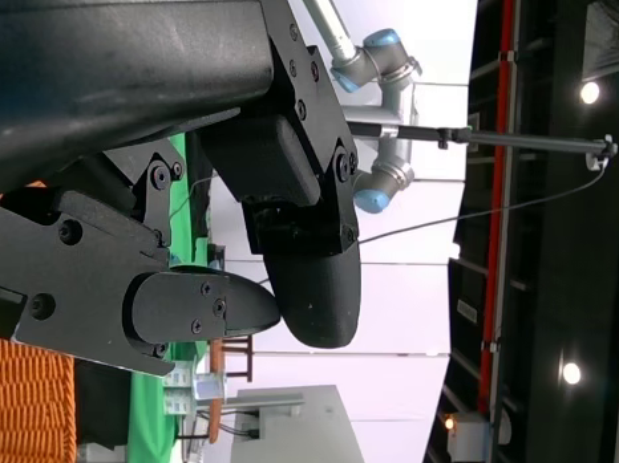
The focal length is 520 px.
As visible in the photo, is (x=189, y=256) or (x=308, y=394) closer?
(x=189, y=256)

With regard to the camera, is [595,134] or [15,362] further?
[595,134]

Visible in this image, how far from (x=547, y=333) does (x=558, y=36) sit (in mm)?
2326

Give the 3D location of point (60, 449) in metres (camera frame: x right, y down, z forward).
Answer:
(-0.231, 0.202, 0.466)

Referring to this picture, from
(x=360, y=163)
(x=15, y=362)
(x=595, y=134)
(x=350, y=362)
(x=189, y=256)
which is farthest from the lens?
(x=595, y=134)

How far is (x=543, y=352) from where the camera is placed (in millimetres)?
4278

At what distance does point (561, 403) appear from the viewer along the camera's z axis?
4058 millimetres

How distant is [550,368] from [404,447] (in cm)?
223.9

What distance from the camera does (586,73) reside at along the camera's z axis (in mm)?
3626

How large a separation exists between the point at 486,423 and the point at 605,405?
1668mm

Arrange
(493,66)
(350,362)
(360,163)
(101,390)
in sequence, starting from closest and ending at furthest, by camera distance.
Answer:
1. (101,390)
2. (360,163)
3. (350,362)
4. (493,66)

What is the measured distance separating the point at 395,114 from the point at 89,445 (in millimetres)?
1410

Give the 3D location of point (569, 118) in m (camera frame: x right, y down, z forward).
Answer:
(1.914, -0.833, 3.902)

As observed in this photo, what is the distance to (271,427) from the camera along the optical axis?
59.86 inches

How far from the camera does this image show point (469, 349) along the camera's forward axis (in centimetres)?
571.4

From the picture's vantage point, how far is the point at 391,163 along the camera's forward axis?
185.0 cm

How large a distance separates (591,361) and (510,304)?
1202mm

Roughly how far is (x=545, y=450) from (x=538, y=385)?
508 mm

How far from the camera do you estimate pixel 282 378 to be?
7.593ft

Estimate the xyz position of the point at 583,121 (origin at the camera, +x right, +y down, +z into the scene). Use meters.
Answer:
(1.941, -0.781, 3.749)

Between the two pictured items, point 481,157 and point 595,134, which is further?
point 481,157

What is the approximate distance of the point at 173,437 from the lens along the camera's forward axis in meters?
1.035

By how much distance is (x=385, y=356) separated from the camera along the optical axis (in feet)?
7.664
